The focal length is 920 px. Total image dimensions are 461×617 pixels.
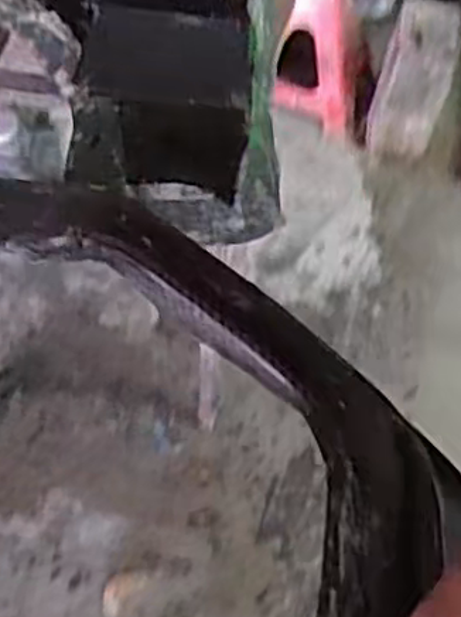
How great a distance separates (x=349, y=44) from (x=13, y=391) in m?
0.935

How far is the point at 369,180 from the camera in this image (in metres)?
1.556

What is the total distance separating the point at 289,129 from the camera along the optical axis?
5.661ft

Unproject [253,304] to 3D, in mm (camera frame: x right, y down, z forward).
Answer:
(12, -2, 477)

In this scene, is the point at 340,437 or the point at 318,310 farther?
the point at 318,310

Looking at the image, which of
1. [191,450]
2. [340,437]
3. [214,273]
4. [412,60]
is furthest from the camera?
[412,60]

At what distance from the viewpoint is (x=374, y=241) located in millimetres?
1506

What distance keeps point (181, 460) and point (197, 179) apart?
2.118 feet

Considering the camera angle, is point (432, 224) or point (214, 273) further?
point (432, 224)

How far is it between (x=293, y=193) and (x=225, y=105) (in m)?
0.860

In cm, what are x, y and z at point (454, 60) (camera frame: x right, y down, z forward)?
(38.6, -42.6, 157.9)

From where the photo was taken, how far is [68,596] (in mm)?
1191

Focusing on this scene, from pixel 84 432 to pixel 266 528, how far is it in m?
0.297

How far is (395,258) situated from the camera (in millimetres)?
1484

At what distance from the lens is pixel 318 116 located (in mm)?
1727

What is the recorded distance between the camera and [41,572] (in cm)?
120.1

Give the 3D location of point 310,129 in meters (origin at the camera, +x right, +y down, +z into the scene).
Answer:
(0.150, -0.334, 1.716)

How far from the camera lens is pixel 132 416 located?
1.358m

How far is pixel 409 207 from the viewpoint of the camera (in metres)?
1.546

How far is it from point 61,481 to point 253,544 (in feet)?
0.920

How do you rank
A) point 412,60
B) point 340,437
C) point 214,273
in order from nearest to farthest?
point 340,437 < point 214,273 < point 412,60

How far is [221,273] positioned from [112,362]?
0.939 m
